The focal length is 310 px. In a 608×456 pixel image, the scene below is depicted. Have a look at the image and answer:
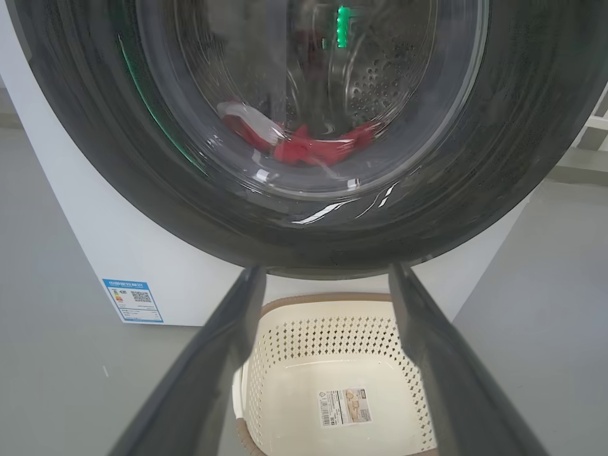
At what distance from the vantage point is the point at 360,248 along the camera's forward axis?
0.355 metres

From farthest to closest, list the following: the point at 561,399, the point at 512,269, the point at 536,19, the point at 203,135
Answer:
the point at 512,269 → the point at 561,399 → the point at 203,135 → the point at 536,19

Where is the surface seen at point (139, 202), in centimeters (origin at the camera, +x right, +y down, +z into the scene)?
(-17.6, -2.8, 34.2)

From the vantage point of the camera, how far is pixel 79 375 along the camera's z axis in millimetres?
498

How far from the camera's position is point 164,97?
315 mm

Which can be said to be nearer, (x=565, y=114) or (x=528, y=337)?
(x=565, y=114)

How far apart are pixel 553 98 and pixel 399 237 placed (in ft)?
0.619

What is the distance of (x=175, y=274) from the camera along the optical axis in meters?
0.467

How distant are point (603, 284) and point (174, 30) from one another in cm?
100.1

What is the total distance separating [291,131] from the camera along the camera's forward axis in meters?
0.394

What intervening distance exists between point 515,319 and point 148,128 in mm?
714

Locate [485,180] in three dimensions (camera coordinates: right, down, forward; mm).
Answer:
(180, -47, 294)

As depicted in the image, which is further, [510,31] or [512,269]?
[512,269]

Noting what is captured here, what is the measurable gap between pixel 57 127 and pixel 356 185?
1.049 feet

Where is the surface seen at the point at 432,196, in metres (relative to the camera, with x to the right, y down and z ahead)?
(0.136, -0.033, 0.317)

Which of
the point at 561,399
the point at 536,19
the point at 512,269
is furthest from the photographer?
the point at 512,269

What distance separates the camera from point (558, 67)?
22.6cm

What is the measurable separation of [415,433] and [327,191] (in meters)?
0.369

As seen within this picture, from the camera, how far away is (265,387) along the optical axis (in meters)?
0.480

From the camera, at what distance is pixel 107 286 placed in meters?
0.488

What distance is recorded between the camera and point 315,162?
399mm

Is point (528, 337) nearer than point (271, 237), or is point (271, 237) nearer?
point (271, 237)

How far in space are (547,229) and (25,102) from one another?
3.722ft
